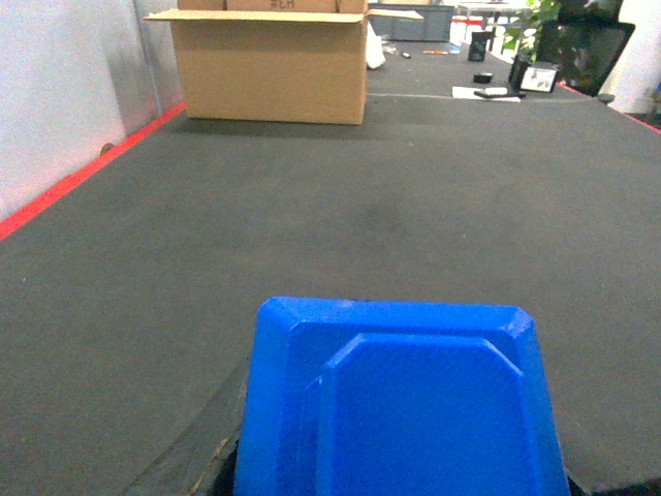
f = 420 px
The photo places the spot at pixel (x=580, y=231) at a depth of 634 mm.
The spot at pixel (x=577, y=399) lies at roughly 372 mm from the camera.
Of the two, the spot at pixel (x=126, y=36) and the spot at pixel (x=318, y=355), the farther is the spot at pixel (x=126, y=36).
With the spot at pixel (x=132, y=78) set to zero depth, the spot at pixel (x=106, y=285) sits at -505 mm.
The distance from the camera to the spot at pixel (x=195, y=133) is 1002 mm.
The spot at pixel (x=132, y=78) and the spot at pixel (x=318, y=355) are 1161 mm apart.
